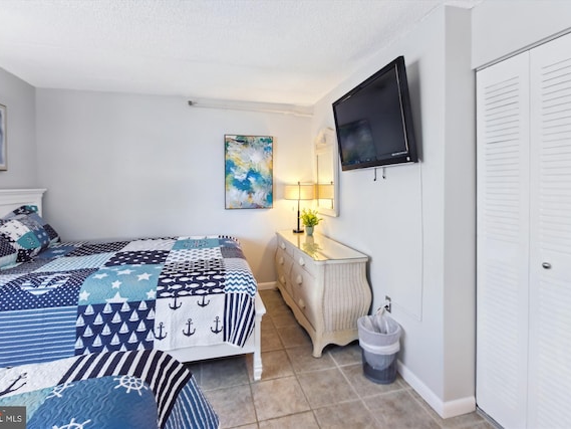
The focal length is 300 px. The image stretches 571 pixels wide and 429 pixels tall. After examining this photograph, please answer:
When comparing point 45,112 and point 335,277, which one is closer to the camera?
point 335,277

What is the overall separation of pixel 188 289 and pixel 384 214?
1.49 metres

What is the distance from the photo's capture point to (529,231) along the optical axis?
1463mm

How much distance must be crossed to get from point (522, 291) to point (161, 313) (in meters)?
1.96

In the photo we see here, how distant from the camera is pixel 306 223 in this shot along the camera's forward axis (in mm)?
3253

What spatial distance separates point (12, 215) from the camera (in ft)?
8.52

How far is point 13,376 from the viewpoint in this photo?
0.83 meters

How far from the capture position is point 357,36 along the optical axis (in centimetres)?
207

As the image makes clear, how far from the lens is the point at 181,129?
11.1 ft

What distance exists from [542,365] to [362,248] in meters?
1.33

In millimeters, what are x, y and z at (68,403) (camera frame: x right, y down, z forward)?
(-512, 445, 690)

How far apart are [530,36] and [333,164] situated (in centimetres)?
179

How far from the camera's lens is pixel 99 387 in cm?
75

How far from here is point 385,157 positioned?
2.05 meters

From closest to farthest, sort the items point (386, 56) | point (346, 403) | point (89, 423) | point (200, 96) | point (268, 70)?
point (89, 423) < point (346, 403) < point (386, 56) < point (268, 70) < point (200, 96)

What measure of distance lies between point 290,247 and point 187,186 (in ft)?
4.68

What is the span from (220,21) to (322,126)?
1751mm

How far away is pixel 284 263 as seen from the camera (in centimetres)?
325

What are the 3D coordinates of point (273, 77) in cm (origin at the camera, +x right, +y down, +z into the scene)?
(-12, -129, 281)

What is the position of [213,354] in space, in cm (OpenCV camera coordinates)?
(-48, 93, 198)

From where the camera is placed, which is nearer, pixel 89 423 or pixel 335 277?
pixel 89 423

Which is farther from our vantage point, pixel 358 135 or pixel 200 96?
pixel 200 96

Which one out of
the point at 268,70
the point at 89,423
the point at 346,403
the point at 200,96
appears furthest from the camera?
the point at 200,96
